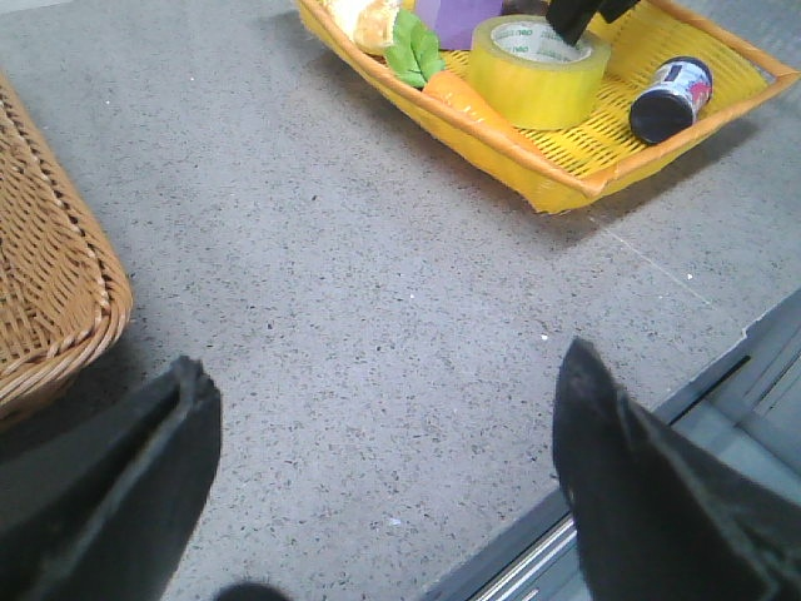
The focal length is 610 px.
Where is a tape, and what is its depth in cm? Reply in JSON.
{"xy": [541, 80], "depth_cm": 46.5}
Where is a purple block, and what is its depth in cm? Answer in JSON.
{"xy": [457, 36], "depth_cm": 56.8}
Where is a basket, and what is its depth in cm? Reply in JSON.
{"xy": [568, 182], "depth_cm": 34.8}
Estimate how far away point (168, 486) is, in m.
0.09
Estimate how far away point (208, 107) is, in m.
0.50
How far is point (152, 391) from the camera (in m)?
0.09
